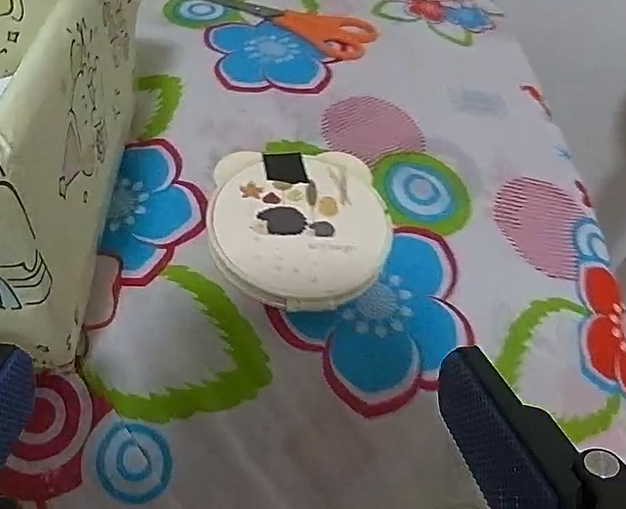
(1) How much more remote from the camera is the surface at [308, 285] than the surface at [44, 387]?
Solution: 3.2cm
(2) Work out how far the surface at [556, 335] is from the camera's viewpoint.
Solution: 20.5cm
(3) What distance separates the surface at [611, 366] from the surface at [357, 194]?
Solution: 13.6cm
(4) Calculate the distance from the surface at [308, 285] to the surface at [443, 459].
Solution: 7.9cm
